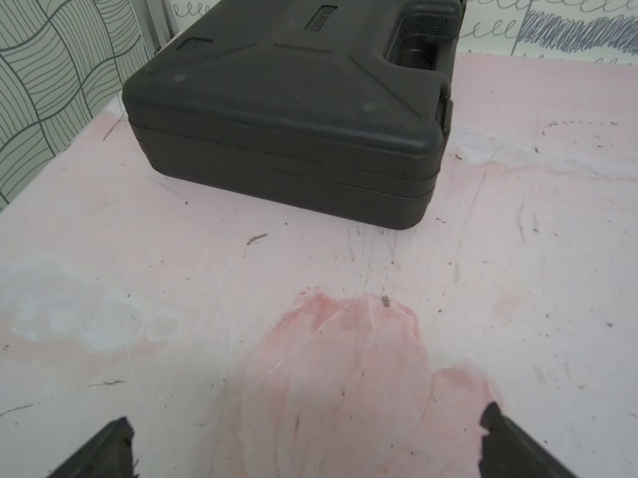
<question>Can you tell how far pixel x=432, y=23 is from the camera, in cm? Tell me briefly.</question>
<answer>Estimated at 27 cm.</answer>
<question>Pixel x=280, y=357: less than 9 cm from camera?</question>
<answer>nope</answer>
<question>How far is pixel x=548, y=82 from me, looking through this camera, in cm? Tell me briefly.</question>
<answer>Its depth is about 32 cm.</answer>
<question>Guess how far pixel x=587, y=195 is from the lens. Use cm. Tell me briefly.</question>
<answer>About 24 cm.</answer>
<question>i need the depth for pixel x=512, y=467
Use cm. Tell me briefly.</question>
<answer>Maybe 8 cm.</answer>
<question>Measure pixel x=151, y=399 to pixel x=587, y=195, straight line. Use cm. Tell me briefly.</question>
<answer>It's about 28 cm.</answer>
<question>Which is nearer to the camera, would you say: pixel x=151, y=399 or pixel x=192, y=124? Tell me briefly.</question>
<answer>Pixel x=151, y=399 is nearer.</answer>
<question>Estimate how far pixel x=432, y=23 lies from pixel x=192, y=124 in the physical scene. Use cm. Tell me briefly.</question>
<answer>About 20 cm.</answer>
